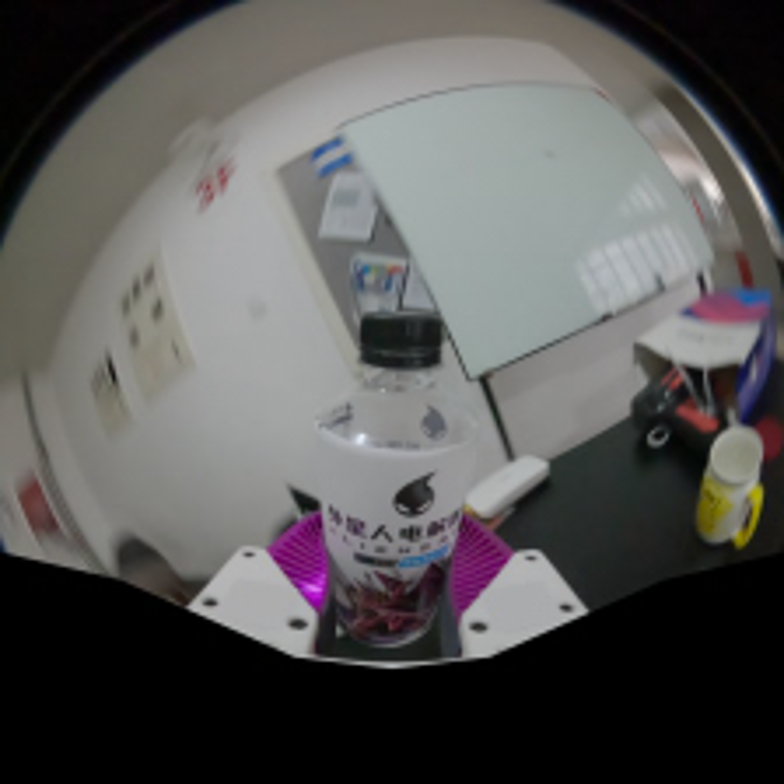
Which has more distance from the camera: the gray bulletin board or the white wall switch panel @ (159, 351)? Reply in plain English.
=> the white wall switch panel
